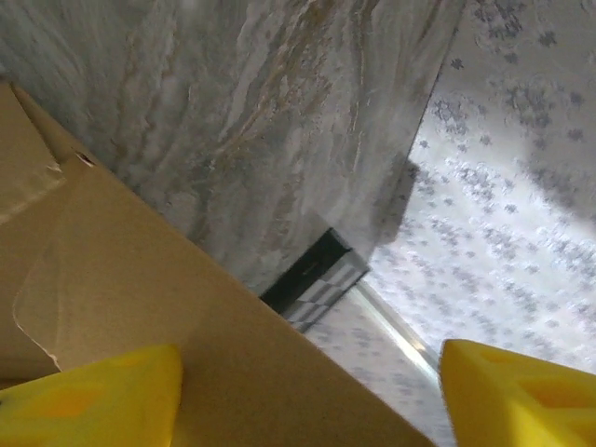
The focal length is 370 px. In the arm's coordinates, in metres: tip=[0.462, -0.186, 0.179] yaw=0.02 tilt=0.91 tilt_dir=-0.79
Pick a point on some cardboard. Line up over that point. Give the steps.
Cardboard: pixel (116, 283)
Where the gripper would land: (307, 361)
Gap right in the image ≈ -0.027 m
Gap up in the image ≈ -0.003 m
Image right, in the arm's axes = (cos(yaw), sin(yaw)) = (cos(0.02), sin(0.02)) = (1.000, 0.020)
Image up, in the arm's axes = (-sin(yaw), cos(yaw)) = (-0.020, 1.000)
Move = gap right × image right + gap up × image up = -0.027 × (1.000, 0.020) + (-0.003) × (-0.020, 1.000) = (-0.027, -0.004) m
Target = tip + move = (0.462, -0.186) + (-0.027, -0.004) = (0.435, -0.190) m
Distance to move = √((-0.027)² + (-0.004)²) = 0.027 m
Lined up to begin with (within 0.02 m)? 0.027 ≥ 0.02, so no
